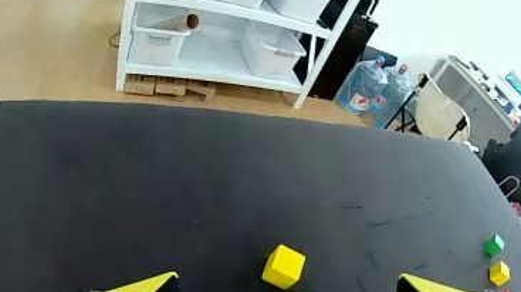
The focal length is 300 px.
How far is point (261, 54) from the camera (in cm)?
157.1
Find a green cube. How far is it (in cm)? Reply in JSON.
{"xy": [496, 244], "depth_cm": 47.6}
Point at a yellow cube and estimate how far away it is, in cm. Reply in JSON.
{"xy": [281, 272], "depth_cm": 27.2}
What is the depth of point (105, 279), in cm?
22.0
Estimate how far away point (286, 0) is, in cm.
135.1
